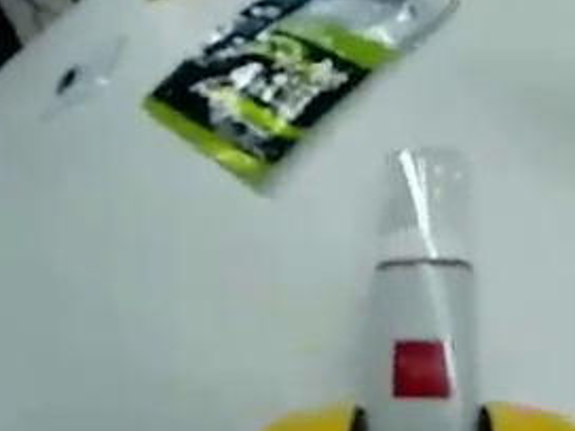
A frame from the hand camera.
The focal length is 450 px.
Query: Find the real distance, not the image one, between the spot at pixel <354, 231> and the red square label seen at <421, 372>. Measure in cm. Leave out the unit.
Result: 7.4
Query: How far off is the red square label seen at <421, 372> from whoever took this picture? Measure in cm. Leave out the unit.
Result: 9.9
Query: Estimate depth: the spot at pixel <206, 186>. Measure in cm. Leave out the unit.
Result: 20.0
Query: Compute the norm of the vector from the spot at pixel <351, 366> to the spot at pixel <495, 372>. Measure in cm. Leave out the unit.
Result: 4.7
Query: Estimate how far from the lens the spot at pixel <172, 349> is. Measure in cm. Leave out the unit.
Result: 16.4
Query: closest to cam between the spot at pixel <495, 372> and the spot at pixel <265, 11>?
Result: spot at pixel <495, 372>
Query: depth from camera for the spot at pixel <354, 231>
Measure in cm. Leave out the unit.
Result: 16.6
